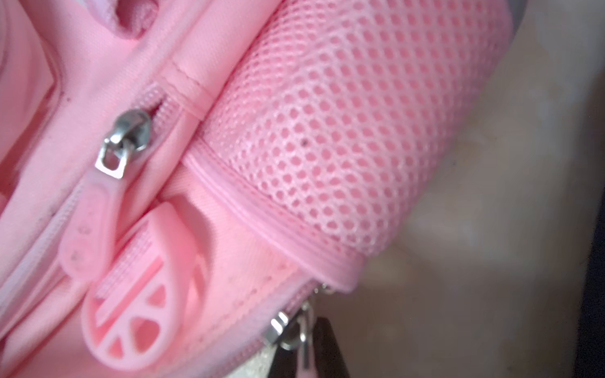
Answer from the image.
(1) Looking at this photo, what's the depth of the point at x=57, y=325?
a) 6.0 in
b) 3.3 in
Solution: b)
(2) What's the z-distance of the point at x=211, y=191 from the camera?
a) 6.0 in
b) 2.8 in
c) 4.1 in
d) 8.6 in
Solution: b)
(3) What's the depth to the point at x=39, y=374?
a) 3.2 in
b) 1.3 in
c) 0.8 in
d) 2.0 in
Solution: a)
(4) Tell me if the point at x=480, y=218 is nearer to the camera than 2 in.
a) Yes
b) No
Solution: b)
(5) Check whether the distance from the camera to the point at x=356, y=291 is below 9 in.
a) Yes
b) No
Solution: a)
